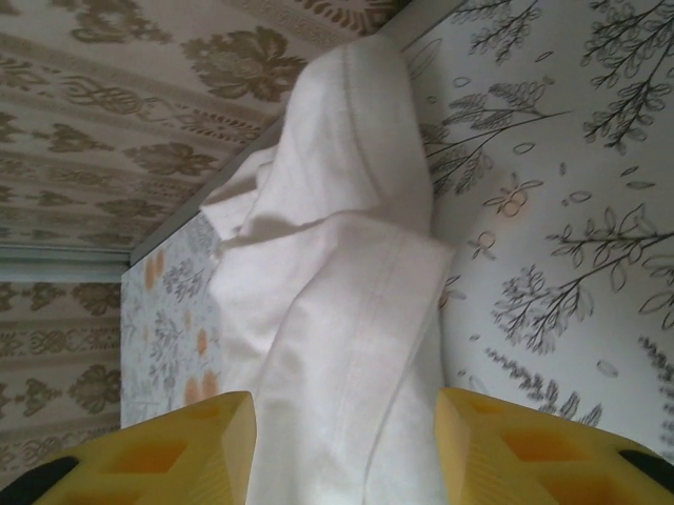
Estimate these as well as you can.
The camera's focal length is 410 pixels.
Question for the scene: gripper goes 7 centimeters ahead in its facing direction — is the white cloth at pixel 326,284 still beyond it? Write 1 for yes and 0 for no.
0
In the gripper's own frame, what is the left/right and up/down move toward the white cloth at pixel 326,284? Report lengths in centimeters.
Left by 0.5 centimeters and up by 0.1 centimeters
